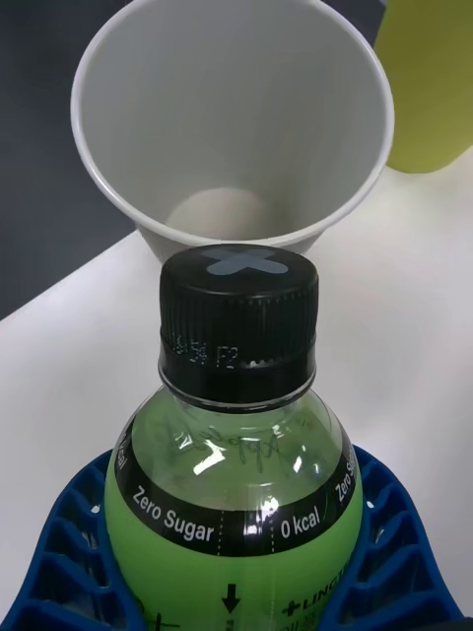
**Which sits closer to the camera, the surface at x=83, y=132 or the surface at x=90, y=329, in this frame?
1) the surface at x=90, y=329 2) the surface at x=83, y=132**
2) the surface at x=83, y=132

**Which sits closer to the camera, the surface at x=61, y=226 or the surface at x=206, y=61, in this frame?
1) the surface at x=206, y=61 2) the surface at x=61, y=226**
1) the surface at x=206, y=61

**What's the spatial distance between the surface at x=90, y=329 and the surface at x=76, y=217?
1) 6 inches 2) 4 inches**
1) 6 inches

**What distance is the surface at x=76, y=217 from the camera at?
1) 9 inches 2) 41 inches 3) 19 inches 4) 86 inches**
3) 19 inches

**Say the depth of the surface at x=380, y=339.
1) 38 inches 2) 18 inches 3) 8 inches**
2) 18 inches

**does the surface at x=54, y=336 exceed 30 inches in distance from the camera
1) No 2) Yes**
1) No

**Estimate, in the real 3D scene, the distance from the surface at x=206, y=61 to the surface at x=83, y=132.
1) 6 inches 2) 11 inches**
1) 6 inches

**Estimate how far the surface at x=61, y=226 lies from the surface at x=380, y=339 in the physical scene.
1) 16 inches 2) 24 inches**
1) 16 inches

